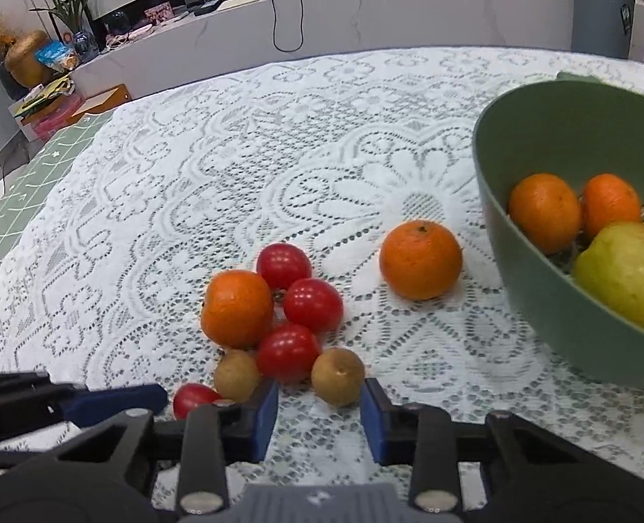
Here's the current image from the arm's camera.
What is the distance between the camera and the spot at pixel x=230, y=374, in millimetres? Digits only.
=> 191
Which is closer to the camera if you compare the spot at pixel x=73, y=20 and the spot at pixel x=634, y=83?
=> spot at pixel x=634, y=83
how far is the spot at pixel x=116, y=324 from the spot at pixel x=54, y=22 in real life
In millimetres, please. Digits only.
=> 2415
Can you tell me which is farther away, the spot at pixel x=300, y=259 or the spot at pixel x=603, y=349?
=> spot at pixel x=300, y=259
